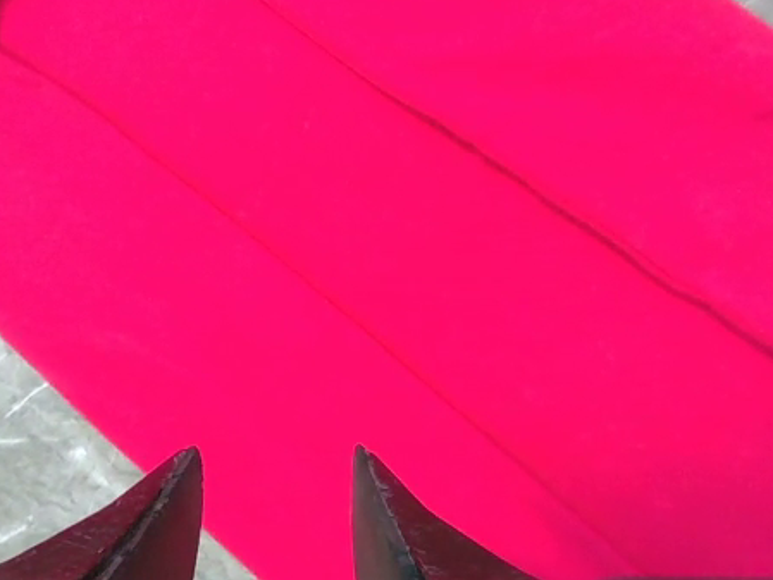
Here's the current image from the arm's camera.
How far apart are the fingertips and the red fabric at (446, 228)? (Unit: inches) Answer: About 5.7 in.
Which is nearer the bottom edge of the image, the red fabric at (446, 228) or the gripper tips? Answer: The gripper tips.
